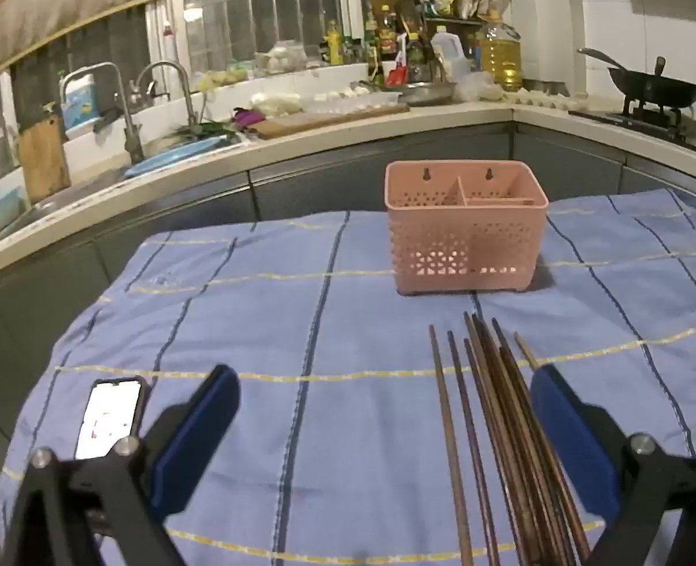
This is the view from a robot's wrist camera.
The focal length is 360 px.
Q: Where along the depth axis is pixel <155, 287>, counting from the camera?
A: 44.4 cm.
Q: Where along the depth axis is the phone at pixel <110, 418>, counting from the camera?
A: 26.5 cm.
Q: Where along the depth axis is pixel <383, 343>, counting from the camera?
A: 32.3 cm.
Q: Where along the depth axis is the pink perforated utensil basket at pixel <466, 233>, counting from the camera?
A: 32.4 cm.
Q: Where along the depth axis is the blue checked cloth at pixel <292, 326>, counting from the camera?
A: 35.4 cm.
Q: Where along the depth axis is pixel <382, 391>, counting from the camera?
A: 28.0 cm.
